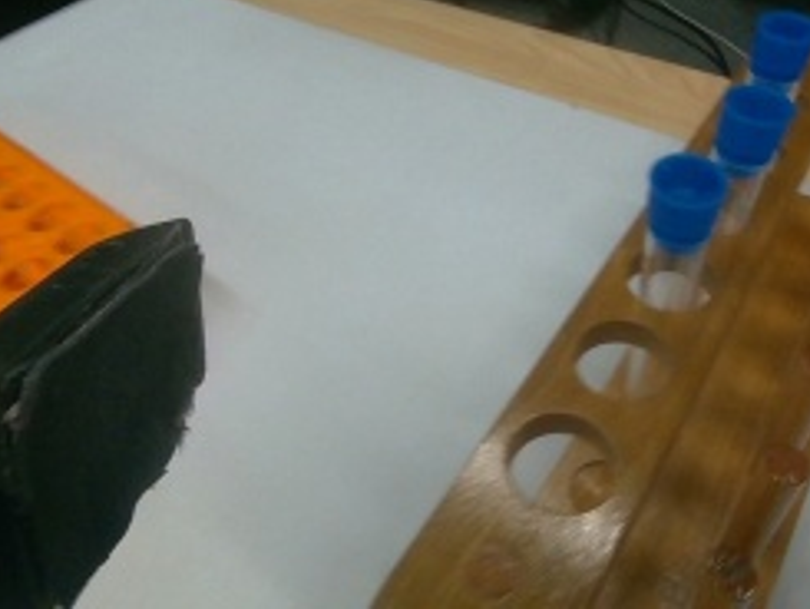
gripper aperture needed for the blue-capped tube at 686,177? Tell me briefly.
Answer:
Something like 1.2 cm.
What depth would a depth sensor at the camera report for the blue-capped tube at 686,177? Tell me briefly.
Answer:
Maybe 15.6 cm.
